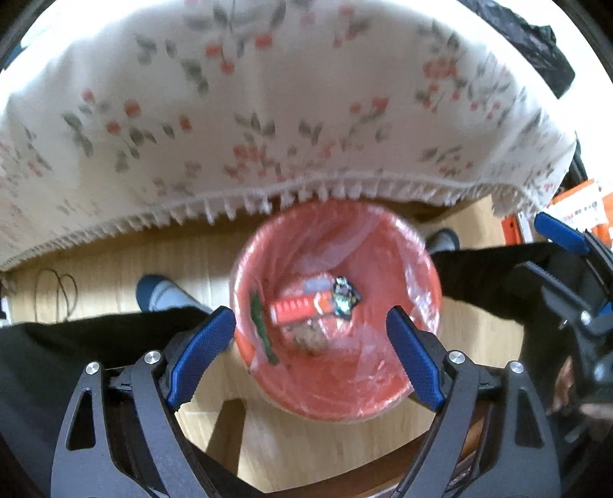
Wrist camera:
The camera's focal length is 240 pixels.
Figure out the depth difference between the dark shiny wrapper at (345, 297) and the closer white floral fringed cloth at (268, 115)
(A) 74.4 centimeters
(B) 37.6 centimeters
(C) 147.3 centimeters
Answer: (B)
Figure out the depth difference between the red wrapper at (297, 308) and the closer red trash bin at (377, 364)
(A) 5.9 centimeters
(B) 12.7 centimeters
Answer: (B)
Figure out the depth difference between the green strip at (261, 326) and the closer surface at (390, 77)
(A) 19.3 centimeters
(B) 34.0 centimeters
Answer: (A)
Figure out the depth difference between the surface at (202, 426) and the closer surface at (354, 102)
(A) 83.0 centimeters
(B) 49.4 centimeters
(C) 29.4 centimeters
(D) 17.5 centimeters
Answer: (C)
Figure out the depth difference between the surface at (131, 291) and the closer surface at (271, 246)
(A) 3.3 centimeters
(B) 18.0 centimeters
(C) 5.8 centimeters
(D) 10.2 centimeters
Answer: (B)
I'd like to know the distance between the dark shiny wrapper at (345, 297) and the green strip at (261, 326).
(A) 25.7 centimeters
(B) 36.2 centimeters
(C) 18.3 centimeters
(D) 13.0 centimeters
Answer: (A)
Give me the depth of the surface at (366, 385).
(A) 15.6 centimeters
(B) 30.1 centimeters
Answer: (B)
